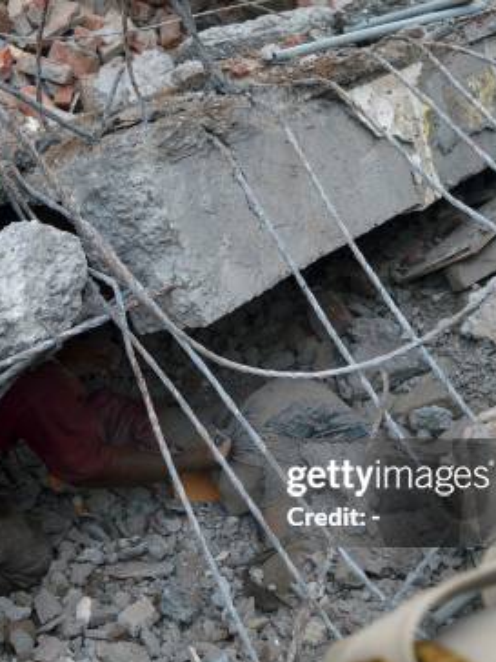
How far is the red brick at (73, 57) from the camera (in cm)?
538.3
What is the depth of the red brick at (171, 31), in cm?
565.2
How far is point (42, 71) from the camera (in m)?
5.223
